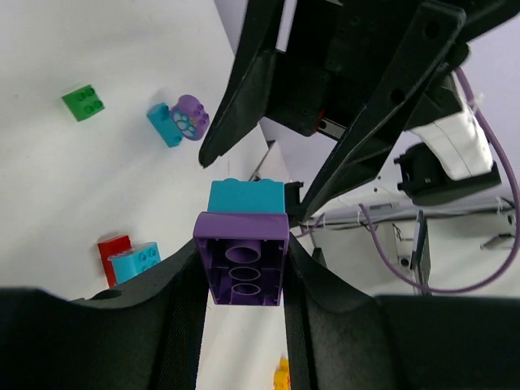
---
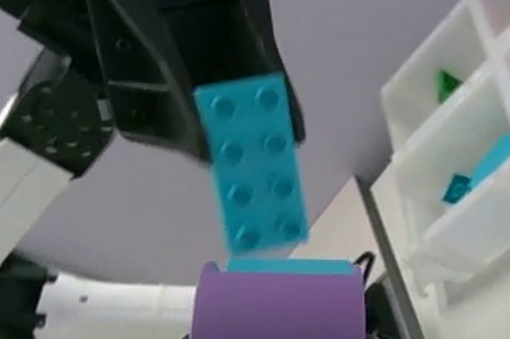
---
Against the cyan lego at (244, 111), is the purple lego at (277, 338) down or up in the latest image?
down

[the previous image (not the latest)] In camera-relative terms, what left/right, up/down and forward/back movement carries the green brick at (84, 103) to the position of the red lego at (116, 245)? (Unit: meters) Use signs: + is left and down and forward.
[-0.032, +0.168, +0.016]

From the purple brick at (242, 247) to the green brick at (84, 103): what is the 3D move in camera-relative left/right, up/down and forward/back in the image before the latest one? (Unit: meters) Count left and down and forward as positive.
[+0.198, -0.129, +0.245]

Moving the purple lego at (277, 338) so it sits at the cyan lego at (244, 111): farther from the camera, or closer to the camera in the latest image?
farther

